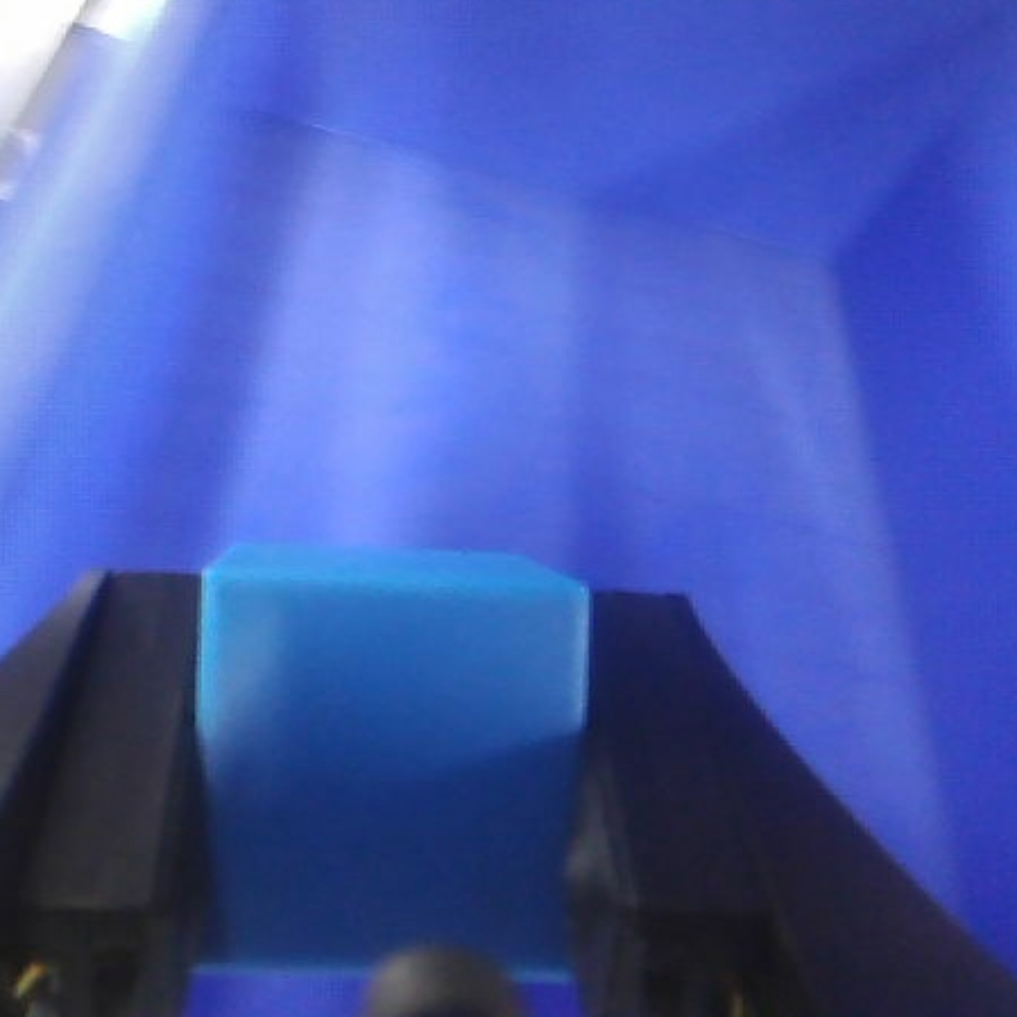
To end up at the large blue bin seen at 648,259, should the blue block seen at 392,698 be nudged left or right? Answer in JSON. Answer: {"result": "right"}
Is the blue block seen at 392,698 wider than a width of 2 cm? Answer in JSON. Answer: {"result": true}
Which is it for the blue block seen at 392,698 to reach the large blue bin seen at 648,259: farther from the camera, or closer to it? Answer in JSON. Answer: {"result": "farther"}
To put the large blue bin seen at 648,259 at the blue block seen at 392,698, which way in the frame must it move? Answer with up or down. Answer in JSON. Answer: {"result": "down"}
